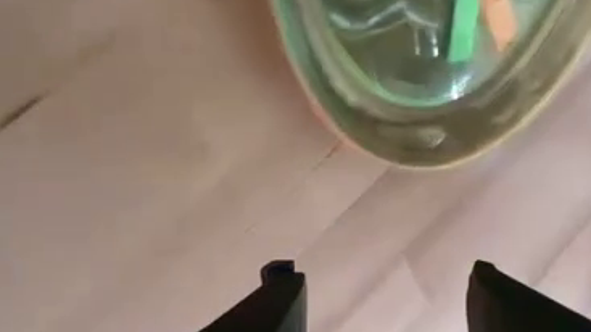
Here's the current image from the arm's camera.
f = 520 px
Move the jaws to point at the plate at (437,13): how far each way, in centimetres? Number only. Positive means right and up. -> (1.7, 5.1)
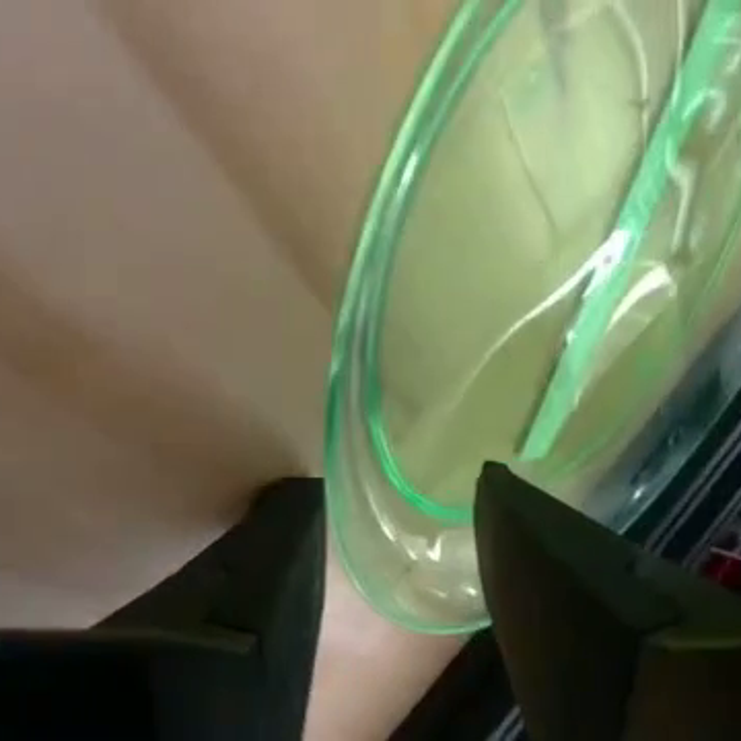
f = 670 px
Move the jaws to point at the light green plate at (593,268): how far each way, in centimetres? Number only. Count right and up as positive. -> (3.9, 2.9)
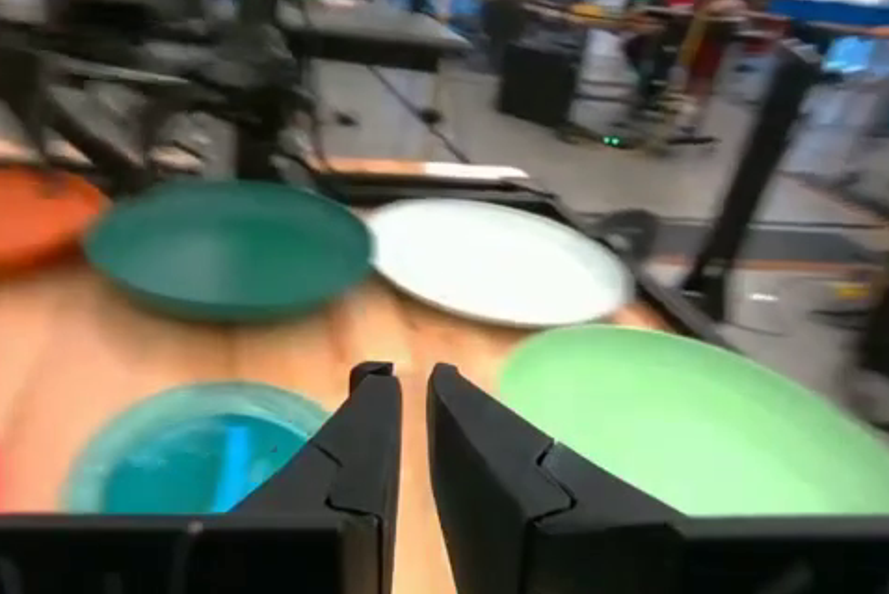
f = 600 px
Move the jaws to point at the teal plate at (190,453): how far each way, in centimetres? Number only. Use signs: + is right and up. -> (-11.2, -16.0)
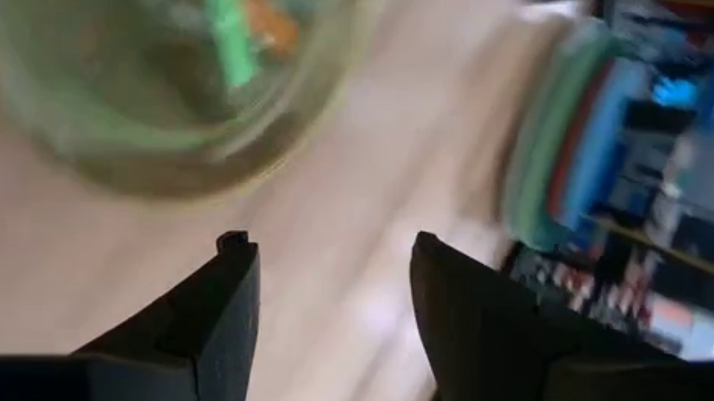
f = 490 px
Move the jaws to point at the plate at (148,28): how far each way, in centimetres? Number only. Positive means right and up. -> (-5.5, 4.3)
